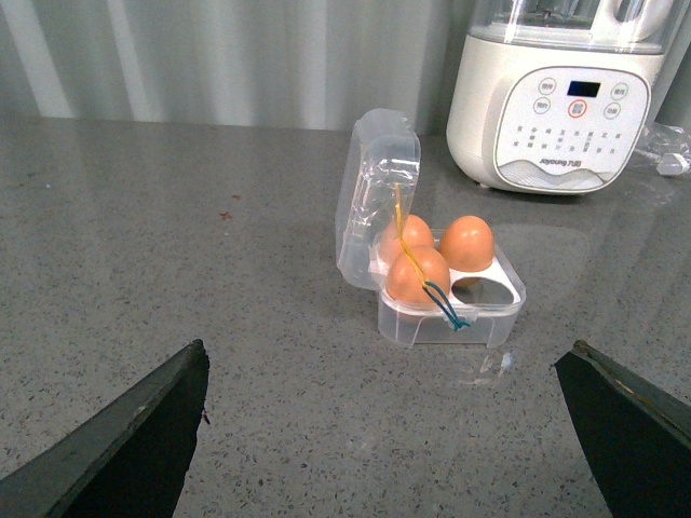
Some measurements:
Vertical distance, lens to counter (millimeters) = 198
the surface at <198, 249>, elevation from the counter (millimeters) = 0
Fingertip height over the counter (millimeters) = 127
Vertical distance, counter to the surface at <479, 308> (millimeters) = 35
